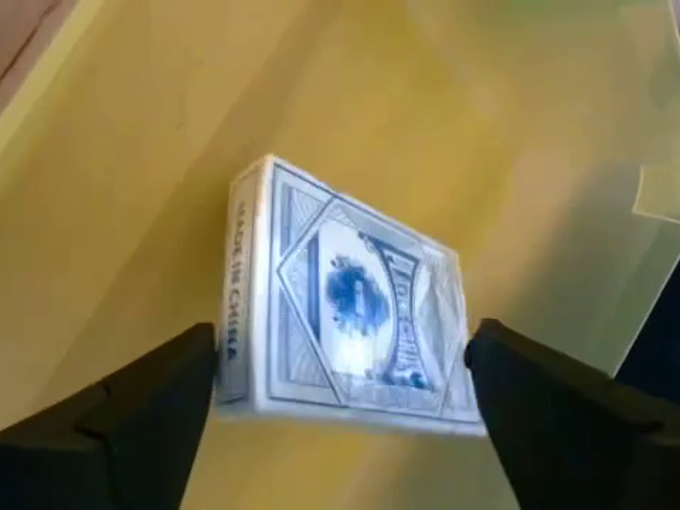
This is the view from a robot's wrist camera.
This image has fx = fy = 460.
lateral/vertical alignment correction for the blue-and-white card deck near <339, 312>
Answer: 0.1 centimeters left, 0.5 centimeters up
